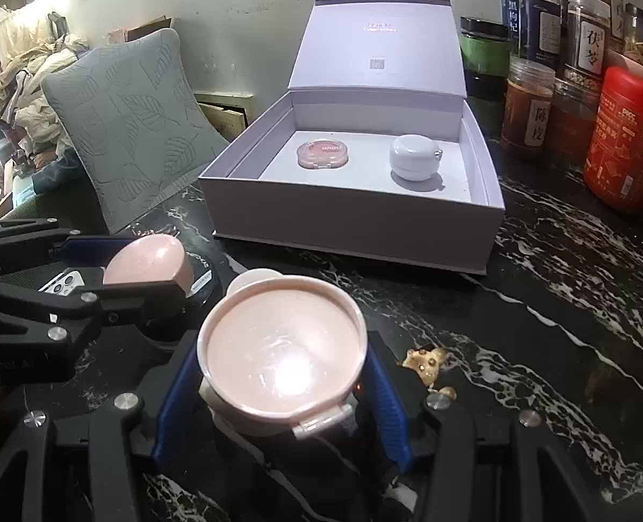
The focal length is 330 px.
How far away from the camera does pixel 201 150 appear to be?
0.880 metres

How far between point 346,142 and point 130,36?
3.162 ft

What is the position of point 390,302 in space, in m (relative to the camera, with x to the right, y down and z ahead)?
(0.047, 0.028, 0.219)

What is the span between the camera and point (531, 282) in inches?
8.58

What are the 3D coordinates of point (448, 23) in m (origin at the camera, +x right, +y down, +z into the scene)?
(0.197, -0.338, 0.360)

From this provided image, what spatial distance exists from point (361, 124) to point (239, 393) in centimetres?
37.6

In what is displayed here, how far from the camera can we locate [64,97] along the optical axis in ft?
1.809

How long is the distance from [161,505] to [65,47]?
2635mm

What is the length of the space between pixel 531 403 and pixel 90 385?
0.944 feet

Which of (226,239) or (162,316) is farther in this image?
(226,239)

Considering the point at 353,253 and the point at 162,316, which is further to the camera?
the point at 353,253

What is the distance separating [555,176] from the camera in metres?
0.320

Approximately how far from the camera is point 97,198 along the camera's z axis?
78.5 centimetres

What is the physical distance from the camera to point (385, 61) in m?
0.363

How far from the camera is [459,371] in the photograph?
0.178 metres

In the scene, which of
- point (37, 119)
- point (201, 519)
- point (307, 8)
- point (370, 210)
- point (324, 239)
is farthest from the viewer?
point (37, 119)

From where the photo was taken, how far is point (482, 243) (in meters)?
0.210

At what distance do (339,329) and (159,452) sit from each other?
2.90 inches

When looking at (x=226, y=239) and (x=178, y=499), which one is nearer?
(x=178, y=499)

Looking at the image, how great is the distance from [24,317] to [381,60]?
1.450ft

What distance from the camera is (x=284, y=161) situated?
1.177 ft

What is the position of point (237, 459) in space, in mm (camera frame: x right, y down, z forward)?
(-42, 107, 149)

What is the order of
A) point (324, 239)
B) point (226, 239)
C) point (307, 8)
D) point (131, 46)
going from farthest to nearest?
point (131, 46) → point (307, 8) → point (226, 239) → point (324, 239)
